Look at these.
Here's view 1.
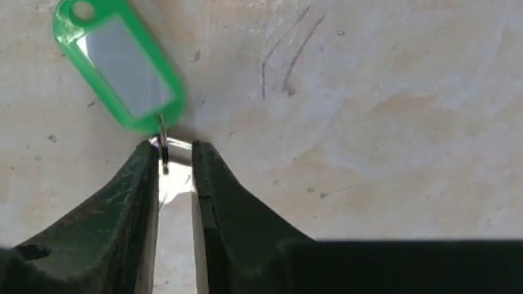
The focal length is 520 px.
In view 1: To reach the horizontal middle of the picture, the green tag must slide right.
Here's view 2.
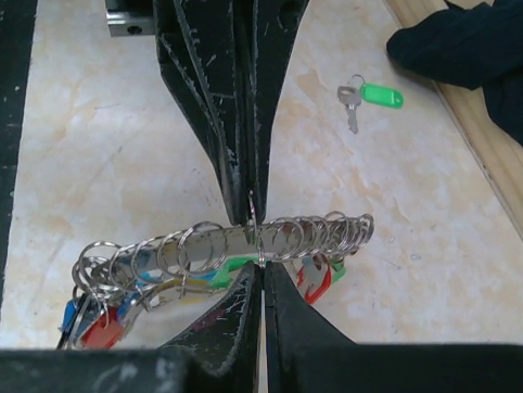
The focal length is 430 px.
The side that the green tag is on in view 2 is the right.
